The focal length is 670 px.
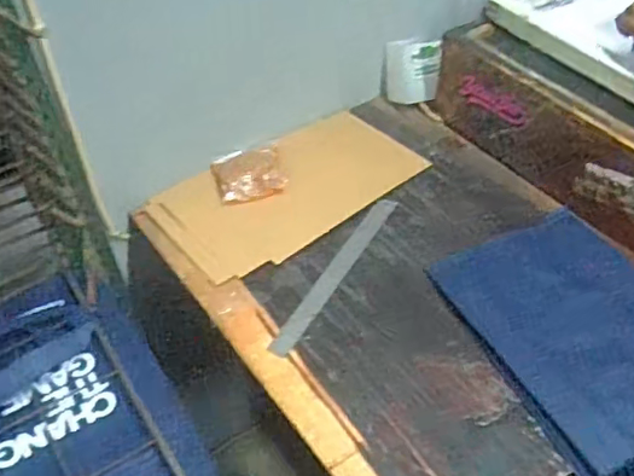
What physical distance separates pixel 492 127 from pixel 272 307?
0.479m

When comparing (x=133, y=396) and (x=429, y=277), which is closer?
(x=133, y=396)

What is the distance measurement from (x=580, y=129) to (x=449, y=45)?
0.270 m

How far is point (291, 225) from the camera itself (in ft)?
3.341

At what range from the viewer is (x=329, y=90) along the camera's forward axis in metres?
1.397

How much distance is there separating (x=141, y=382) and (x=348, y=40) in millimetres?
867

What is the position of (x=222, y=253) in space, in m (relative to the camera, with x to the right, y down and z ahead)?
(-0.136, 0.022, 0.982)

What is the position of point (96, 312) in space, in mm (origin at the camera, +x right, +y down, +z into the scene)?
(-262, 88, 806)

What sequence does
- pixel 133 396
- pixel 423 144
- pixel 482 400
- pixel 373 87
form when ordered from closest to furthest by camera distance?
1. pixel 133 396
2. pixel 482 400
3. pixel 423 144
4. pixel 373 87

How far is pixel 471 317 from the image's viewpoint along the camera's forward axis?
0.876 meters

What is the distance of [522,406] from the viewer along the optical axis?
0.778m

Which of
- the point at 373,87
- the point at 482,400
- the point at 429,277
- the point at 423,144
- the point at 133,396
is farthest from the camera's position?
the point at 373,87

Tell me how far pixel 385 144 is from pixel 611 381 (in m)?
0.516

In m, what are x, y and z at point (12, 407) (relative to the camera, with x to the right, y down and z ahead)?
(-0.324, 0.181, 0.727)

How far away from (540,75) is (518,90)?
1.47 inches

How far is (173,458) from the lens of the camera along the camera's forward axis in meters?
0.642

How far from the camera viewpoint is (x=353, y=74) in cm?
137.1

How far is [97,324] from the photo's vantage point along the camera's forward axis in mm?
791

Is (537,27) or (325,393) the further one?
(537,27)

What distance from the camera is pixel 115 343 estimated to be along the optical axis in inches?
30.41

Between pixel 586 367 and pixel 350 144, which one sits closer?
pixel 586 367

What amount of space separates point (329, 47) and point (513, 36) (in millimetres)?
422

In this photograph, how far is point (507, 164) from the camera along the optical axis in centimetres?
109.4
